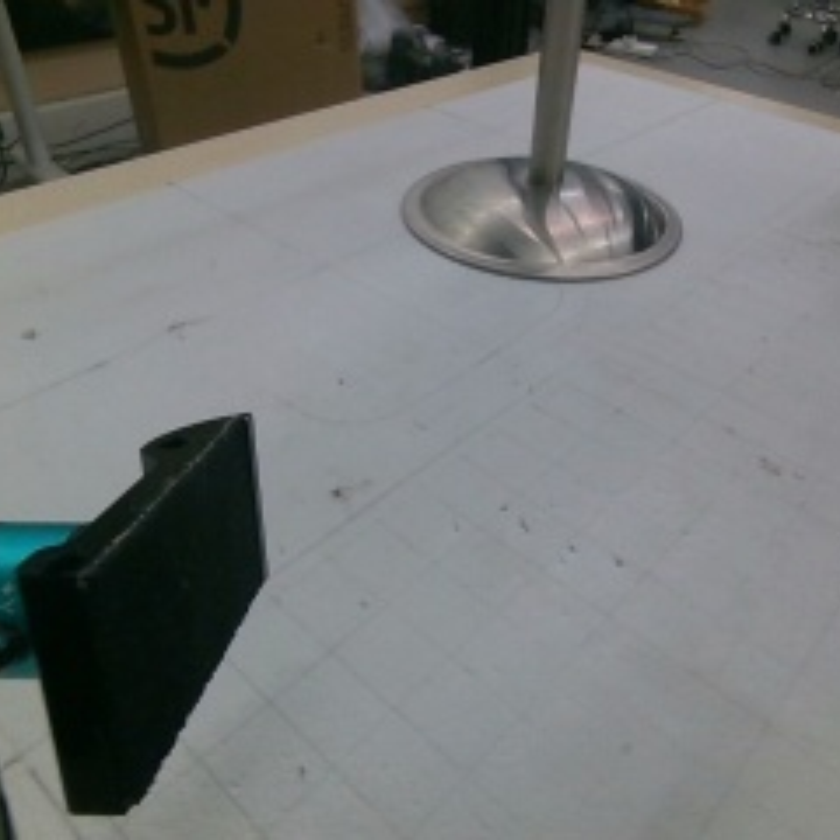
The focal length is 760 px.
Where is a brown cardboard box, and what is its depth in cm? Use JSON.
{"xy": [232, 61], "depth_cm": 174.2}
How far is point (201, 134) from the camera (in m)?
1.800
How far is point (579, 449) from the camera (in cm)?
26.4
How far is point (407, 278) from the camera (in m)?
0.348
